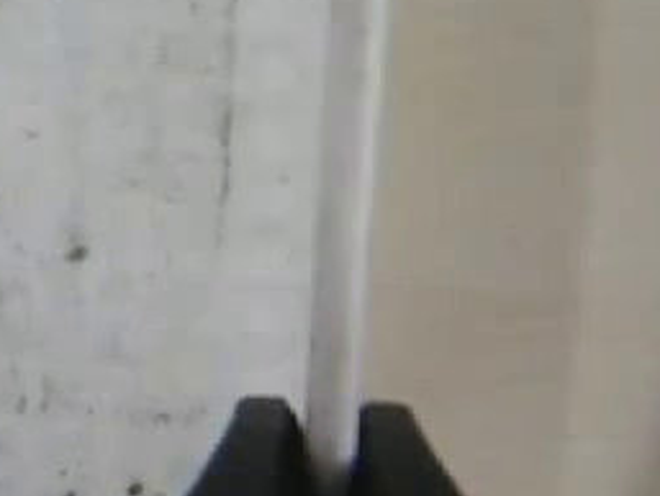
(1) Which one is closer up, the surface at (x=396, y=425) or the surface at (x=204, y=330)?
Solution: The surface at (x=396, y=425).
(2) How far off is the surface at (x=263, y=355) from whoever took this picture?
Solution: Approximately 19.9 cm.
(3) Please tell me the depth of the surface at (x=502, y=155) as seen from the camera.
Solution: Approximately 19.0 cm.
(4) Could you estimate how far the surface at (x=599, y=78) is from the camera?
Solution: Approximately 18.6 cm.
